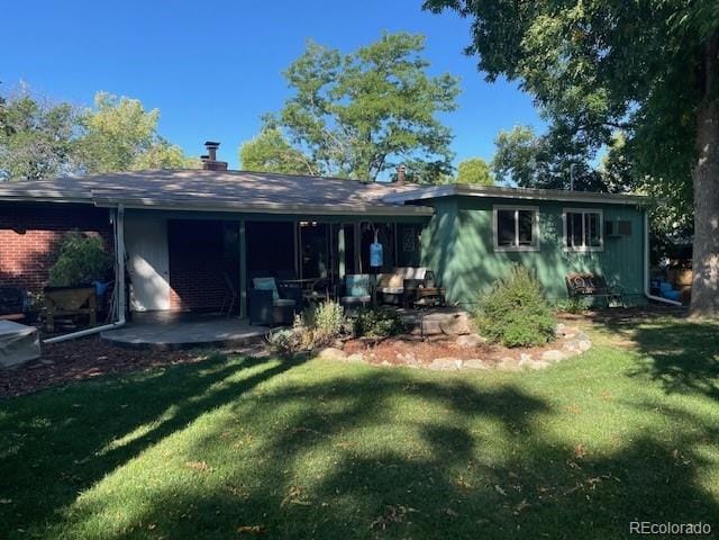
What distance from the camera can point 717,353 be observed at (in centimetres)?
712

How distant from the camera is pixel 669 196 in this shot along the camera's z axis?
44.0ft

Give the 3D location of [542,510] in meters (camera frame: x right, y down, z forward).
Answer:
(1.02, 1.34, 3.19)

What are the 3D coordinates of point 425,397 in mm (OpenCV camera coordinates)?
(617, 1197, 5352)

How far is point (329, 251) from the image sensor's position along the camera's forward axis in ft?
45.9

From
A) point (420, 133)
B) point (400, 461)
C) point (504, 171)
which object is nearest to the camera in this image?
point (400, 461)

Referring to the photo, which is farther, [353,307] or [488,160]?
[488,160]

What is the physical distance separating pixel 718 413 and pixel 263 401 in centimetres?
395

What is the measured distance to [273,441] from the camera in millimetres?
4234

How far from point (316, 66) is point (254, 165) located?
751 centimetres

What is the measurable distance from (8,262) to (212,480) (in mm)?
9495

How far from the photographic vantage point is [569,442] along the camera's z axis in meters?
4.19

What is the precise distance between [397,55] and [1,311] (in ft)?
94.4

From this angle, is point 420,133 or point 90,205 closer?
point 90,205

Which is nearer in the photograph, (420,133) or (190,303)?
(190,303)

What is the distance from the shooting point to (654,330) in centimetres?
939

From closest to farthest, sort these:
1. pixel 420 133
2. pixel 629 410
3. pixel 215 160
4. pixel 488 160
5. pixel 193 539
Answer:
pixel 193 539 < pixel 629 410 < pixel 215 160 < pixel 420 133 < pixel 488 160

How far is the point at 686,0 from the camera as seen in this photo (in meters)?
7.26

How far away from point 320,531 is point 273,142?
35.3 meters

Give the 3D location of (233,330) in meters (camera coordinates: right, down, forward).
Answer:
(-2.00, 0.95, 9.01)

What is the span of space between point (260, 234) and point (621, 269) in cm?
928

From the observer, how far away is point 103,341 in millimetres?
8484

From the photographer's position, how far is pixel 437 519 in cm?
309
